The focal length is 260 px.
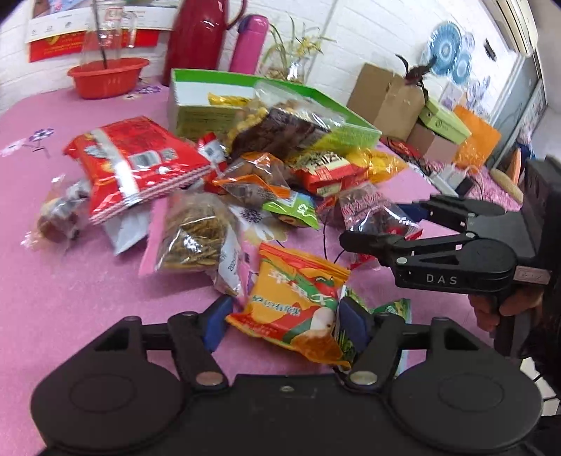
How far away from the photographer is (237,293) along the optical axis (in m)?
0.138

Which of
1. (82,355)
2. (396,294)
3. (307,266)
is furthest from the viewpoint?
(396,294)

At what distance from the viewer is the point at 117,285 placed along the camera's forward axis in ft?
0.477

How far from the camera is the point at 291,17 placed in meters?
0.538

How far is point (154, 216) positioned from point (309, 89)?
42.9cm

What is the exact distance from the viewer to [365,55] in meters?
0.728

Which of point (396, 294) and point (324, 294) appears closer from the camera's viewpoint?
point (324, 294)

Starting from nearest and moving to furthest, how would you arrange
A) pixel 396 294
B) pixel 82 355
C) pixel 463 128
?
1. pixel 82 355
2. pixel 396 294
3. pixel 463 128

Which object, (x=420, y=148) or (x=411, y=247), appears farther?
(x=420, y=148)

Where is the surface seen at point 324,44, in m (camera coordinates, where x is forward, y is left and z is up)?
(0.645, -0.117, 0.614)

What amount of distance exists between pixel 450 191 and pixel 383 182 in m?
0.473

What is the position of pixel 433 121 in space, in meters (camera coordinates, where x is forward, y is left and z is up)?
(0.845, -0.583, 0.471)

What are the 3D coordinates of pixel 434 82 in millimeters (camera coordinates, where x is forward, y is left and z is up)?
(952, -717, 765)

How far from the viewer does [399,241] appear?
17.1cm

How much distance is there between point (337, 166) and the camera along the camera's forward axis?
0.826ft

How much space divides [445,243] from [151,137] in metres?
0.225

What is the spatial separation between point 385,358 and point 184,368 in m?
0.057

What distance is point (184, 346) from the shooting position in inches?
2.85

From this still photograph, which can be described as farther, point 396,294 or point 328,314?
point 396,294

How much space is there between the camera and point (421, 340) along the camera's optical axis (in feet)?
0.283

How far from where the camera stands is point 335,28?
0.607 m

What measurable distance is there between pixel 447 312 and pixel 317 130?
0.219 metres

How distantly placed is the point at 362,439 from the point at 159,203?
0.537 feet
